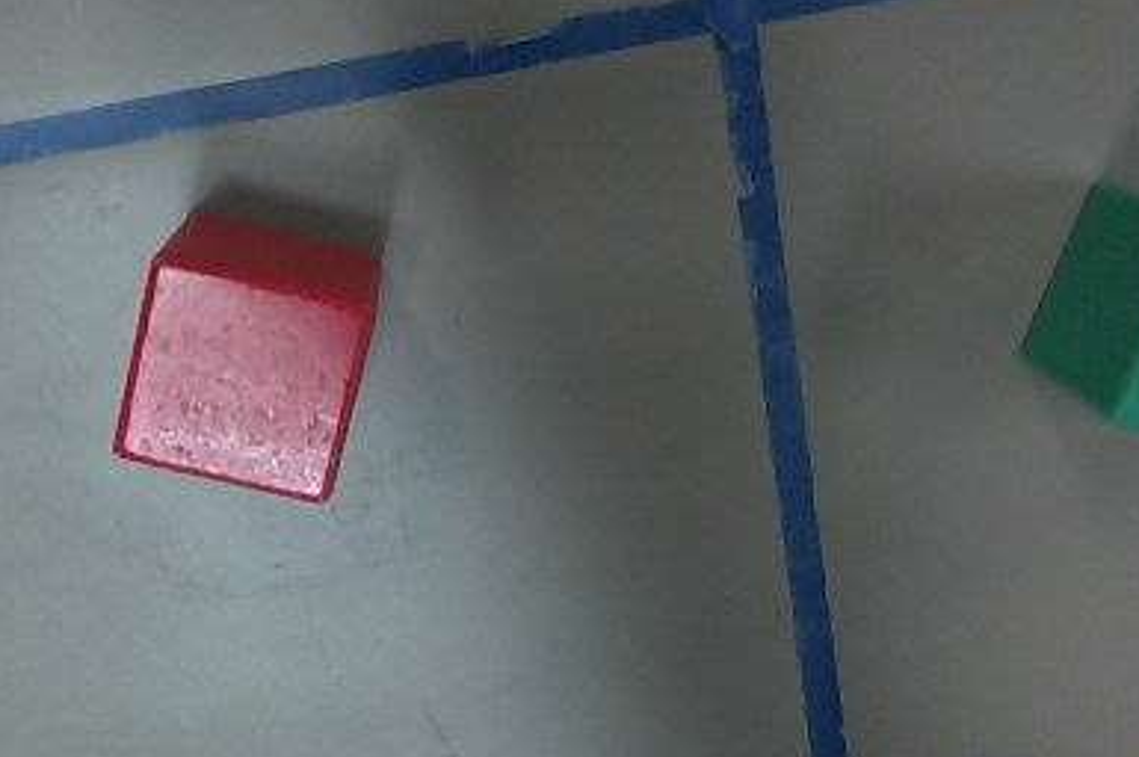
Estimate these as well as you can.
The distance between the lens and the red block is 29 centimetres.
To fit around the red block, the fingers should spread 5 centimetres.
